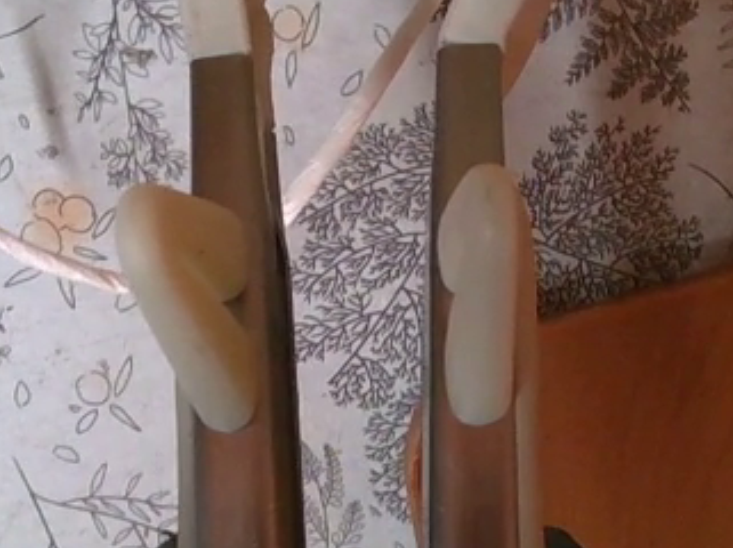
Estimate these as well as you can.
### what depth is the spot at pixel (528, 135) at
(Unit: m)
Roughly 0.21 meters from the viewpoint.

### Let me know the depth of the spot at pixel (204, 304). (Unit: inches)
Looks like 3 inches.

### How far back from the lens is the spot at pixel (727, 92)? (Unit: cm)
Maybe 22 centimeters.

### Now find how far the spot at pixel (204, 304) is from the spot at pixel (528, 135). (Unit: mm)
My estimate is 152 millimeters.

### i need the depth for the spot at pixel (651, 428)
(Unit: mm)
238 millimeters.

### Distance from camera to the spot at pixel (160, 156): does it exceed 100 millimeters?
yes

